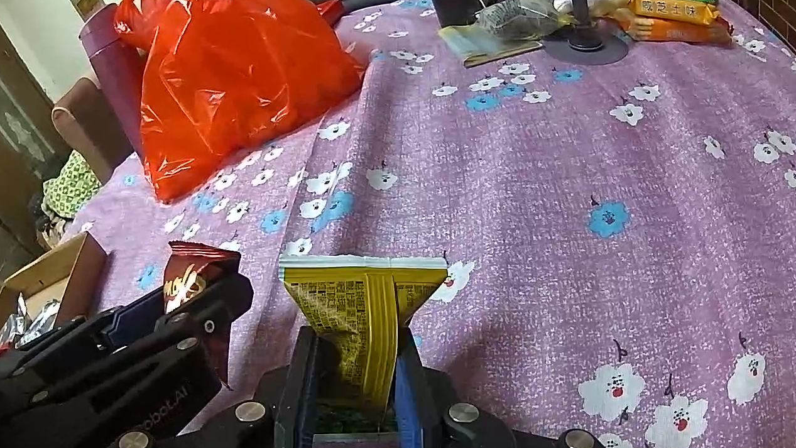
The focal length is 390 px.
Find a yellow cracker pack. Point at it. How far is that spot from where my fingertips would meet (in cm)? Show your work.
Where the fingertips would meet: pixel (353, 343), depth ≈ 12.9 cm
Yellow cracker pack: pixel (354, 301), depth ≈ 11.3 cm
Forward = object depth − fingertip depth = 11.3 − 12.9 = -1.6 cm
Right of the fingertips ≈ 0.0 cm
Down from the fingertips ≈ -1.8 cm
Total distance = √(forward² + right² + down²) = √((-1.6)² + 0.0² + (-1.8)²) = 2.4 cm
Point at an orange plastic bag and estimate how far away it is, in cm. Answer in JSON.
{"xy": [246, 63], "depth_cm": 31.6}
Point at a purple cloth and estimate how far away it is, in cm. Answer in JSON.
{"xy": [644, 227], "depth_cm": 14.7}
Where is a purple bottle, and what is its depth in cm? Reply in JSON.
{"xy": [117, 63], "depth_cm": 37.7}
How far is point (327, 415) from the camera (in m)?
0.11
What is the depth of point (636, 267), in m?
0.14
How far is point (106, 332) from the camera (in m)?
0.15
